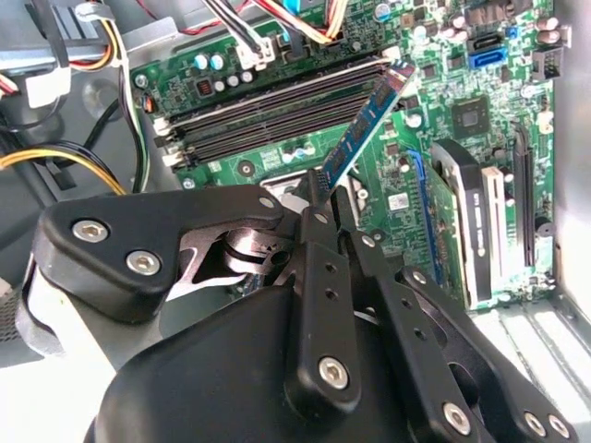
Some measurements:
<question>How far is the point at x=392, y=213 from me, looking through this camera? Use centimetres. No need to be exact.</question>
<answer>26 centimetres</answer>
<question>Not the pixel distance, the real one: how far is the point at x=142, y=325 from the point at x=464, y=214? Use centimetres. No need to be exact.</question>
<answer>16 centimetres</answer>
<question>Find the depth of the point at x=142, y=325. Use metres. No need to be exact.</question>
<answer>0.07 metres</answer>
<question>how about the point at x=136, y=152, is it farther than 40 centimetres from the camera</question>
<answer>No</answer>
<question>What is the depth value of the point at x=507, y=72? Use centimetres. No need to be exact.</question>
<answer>21 centimetres</answer>
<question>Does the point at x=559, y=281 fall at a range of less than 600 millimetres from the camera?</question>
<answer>Yes</answer>
